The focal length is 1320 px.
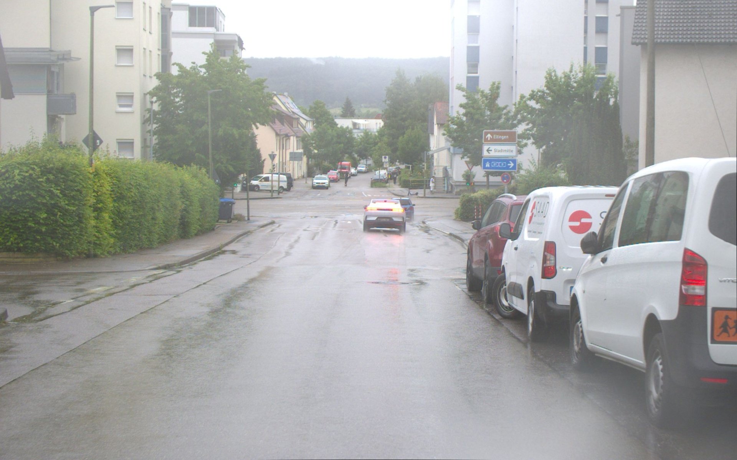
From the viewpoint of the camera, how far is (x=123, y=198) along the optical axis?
33.6 metres

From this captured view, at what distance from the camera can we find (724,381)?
27.7 ft

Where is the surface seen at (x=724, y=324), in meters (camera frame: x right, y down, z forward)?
(2.31, 0.64, 8.50)

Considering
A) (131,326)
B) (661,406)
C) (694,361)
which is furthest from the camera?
(131,326)

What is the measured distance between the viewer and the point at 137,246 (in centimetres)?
3579

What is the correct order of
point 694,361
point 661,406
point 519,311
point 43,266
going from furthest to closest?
1. point 43,266
2. point 519,311
3. point 661,406
4. point 694,361

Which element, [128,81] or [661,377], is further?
[128,81]

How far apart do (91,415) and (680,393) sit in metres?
4.17

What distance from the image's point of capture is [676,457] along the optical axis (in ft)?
27.5

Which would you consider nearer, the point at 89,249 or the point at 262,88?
the point at 89,249

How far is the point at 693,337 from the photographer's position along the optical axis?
858cm

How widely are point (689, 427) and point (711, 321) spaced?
71 centimetres

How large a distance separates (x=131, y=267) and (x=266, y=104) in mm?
48393

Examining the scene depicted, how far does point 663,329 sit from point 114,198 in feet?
81.5

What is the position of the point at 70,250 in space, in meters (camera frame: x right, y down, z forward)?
(-6.77, 0.57, 30.09)

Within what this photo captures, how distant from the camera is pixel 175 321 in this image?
16.7 m

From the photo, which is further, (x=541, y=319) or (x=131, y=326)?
(x=131, y=326)

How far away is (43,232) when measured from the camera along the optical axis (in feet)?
96.2

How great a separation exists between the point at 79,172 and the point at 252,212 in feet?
160

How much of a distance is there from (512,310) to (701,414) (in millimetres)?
9081

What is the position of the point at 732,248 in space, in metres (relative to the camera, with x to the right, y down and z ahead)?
(2.37, 0.15, 8.48)

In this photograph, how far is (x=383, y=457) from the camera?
803 cm

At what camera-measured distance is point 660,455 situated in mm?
8518
